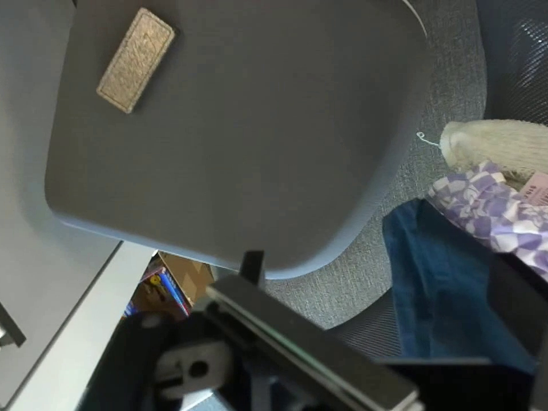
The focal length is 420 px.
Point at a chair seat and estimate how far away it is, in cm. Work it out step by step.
Location: (248, 161)
Opposite edges: (59, 93), (406, 150)
Apparent size = √((406 − 59)² + (150 − 93)²) = 352 px
Physical size ≈ 48.3 cm
Distance = focal length × physical size ÷ apparent size = 420 × 48.3 ÷ 352 = 57.6 cm
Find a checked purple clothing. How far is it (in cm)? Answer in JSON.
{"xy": [522, 229], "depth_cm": 26.8}
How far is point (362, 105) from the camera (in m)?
0.580
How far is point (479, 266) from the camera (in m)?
0.292
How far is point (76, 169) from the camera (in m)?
0.594
